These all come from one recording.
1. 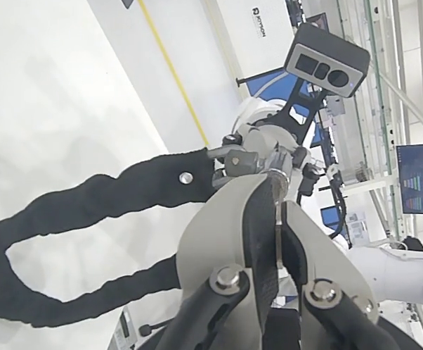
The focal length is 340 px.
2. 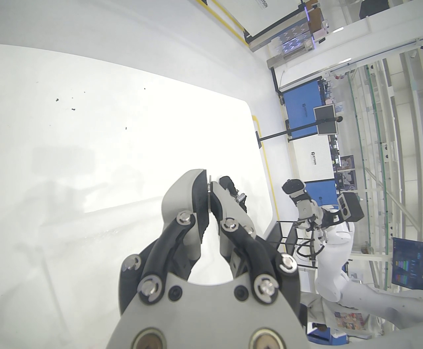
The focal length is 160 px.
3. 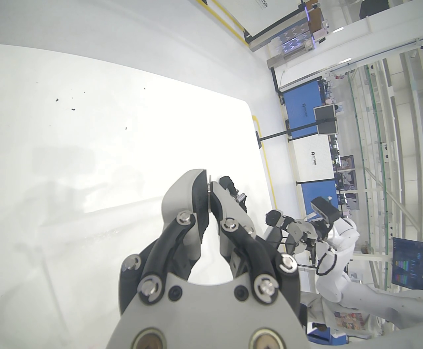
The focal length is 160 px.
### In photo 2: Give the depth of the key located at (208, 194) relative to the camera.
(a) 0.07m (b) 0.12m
b

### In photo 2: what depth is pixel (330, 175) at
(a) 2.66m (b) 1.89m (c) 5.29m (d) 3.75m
d

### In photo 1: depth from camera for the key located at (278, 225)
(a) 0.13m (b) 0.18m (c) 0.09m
a

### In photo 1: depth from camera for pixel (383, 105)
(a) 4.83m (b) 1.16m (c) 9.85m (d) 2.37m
a

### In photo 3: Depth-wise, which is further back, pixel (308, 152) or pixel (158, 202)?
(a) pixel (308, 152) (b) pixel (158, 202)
a

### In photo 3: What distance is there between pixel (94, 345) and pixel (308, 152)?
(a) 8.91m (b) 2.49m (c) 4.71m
c

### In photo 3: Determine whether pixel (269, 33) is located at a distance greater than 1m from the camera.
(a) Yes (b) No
a

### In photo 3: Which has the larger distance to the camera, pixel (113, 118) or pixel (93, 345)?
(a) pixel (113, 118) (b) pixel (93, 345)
a

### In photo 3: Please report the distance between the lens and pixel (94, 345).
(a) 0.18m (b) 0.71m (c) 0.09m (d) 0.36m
a

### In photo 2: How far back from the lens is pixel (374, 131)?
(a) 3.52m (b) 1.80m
a

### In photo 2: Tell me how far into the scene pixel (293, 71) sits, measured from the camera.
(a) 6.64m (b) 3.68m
b

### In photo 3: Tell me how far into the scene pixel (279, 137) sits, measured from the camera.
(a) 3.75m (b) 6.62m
a

